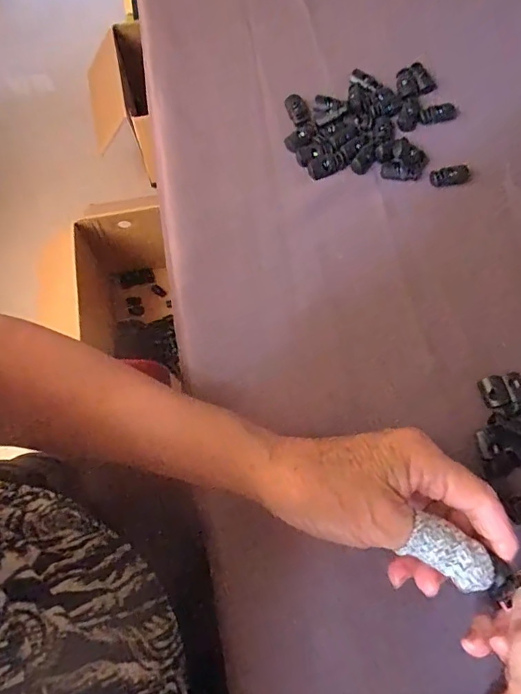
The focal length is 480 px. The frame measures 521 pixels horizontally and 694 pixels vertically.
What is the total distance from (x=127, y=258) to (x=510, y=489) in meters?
0.725

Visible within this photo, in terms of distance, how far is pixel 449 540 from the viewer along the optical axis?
0.769 ft

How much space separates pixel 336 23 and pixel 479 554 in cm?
51.0

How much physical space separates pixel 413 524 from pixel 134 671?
7.03 inches

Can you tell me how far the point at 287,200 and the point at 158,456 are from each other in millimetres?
214

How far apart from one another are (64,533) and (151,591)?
0.070 metres

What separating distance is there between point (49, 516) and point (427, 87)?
44.3 centimetres

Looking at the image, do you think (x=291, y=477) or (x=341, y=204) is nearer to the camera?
(x=291, y=477)

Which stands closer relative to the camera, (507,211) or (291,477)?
(291,477)

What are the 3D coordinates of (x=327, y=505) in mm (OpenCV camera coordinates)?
(33, 77, 234)

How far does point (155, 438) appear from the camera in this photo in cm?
26.7

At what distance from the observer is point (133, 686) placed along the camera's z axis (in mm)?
267

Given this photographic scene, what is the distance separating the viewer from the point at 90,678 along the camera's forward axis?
25.3 centimetres

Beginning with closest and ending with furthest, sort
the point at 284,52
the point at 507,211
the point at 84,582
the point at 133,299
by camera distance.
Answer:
the point at 84,582 → the point at 507,211 → the point at 284,52 → the point at 133,299

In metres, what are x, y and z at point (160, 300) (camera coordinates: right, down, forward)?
(-0.186, -0.087, 0.899)

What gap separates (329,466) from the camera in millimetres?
239

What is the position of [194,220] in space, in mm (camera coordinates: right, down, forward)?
(-52, -99, 379)

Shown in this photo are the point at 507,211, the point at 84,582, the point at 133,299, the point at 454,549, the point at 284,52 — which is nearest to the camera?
the point at 454,549

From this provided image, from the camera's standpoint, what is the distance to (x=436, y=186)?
0.380 meters

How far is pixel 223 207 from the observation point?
1.281ft

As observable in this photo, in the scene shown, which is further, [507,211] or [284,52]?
[284,52]

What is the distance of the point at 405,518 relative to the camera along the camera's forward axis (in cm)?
23.4

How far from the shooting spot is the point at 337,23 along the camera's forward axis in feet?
1.637
